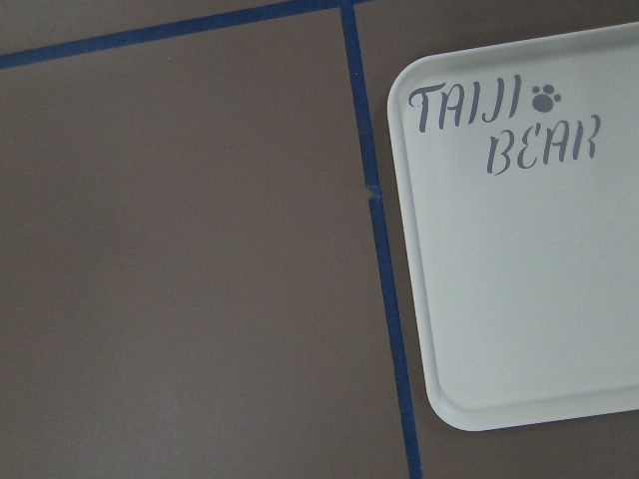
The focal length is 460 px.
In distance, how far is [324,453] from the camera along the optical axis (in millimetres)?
355

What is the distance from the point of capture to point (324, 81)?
32.9 cm

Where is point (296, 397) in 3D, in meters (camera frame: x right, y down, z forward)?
(-0.018, 0.118, 0.352)

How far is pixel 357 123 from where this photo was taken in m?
0.331

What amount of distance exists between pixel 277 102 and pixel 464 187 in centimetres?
14.7

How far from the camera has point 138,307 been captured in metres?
0.351

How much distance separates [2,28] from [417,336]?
0.378m

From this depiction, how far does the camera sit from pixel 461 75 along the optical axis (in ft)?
1.061

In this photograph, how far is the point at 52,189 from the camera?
344mm

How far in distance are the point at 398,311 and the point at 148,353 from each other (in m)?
0.192

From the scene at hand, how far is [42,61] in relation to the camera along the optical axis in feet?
1.101

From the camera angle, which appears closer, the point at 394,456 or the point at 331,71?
the point at 331,71

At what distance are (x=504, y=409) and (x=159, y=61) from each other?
0.357 meters

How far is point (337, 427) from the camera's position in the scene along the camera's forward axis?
35.3 cm

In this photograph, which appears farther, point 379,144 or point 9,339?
point 9,339

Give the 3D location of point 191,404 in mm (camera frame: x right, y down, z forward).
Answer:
(-99, 125, 356)

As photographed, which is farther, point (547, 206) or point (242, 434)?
point (242, 434)

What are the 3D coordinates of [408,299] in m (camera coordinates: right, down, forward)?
(0.065, 0.042, 0.341)

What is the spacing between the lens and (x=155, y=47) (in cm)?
33.2

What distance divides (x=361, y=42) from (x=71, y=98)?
214 millimetres

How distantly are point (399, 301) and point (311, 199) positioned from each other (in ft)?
0.328
